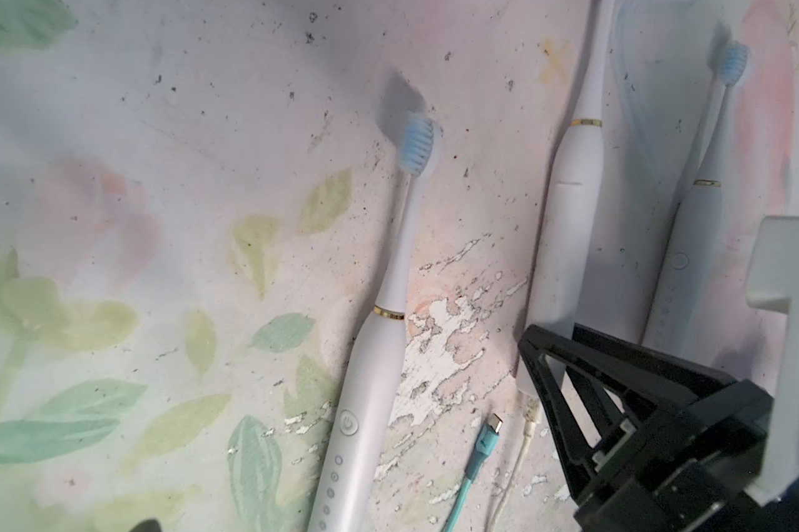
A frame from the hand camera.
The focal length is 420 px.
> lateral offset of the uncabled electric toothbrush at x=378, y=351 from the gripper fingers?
0.3 cm right.
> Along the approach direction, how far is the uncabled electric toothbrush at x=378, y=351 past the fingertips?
8.5 cm.
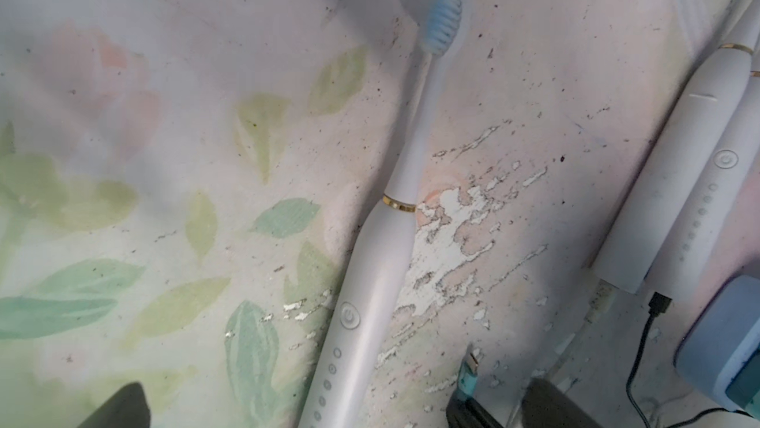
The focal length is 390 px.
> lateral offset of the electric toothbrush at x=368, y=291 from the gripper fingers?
1.3 cm right.
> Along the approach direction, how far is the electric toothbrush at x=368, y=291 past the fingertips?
5.6 cm.
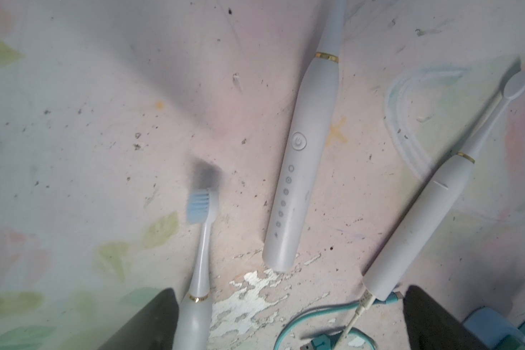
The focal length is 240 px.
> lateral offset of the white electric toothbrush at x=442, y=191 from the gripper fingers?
12.5 cm right.
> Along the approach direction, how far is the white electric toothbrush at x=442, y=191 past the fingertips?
10.1 cm.
